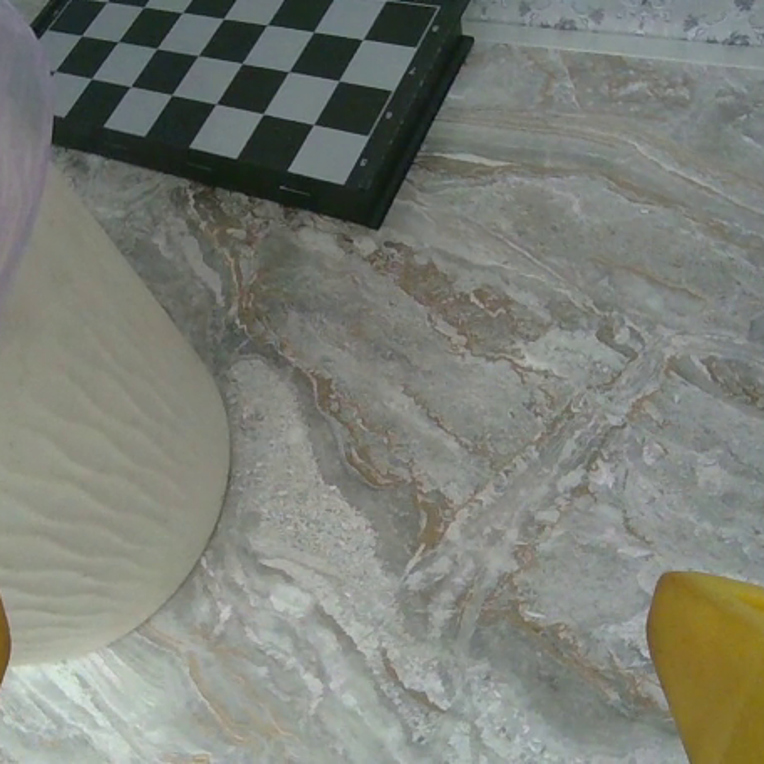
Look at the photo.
camera-to-folded chessboard @ 253,77 distance:
463 mm
lateral gap from the fingertips to the folded chessboard @ 253,77:
left by 48 mm
Vertical direction from the gripper's centerline to the folded chessboard @ 253,77 in wrist view:
up
